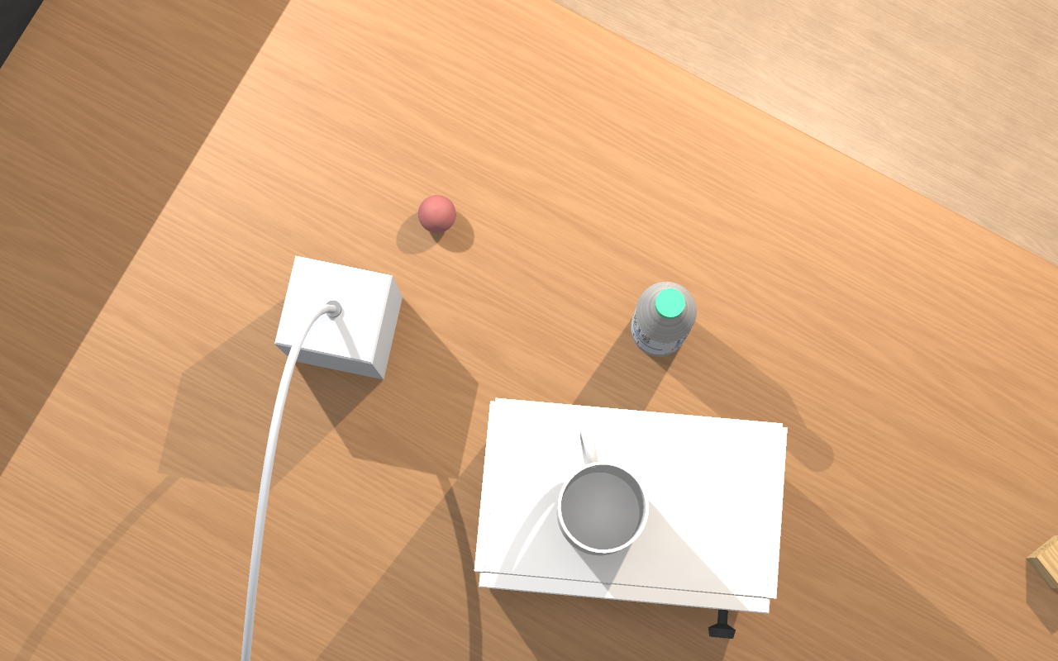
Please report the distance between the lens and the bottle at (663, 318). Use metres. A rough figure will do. 1.6
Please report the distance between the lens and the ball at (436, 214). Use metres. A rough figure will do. 1.8
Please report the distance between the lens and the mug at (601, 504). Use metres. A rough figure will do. 1.5
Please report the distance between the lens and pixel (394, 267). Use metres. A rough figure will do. 1.8
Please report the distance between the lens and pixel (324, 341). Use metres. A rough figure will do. 1.7
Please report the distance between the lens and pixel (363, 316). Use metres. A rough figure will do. 1.7
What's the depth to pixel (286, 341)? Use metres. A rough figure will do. 1.7
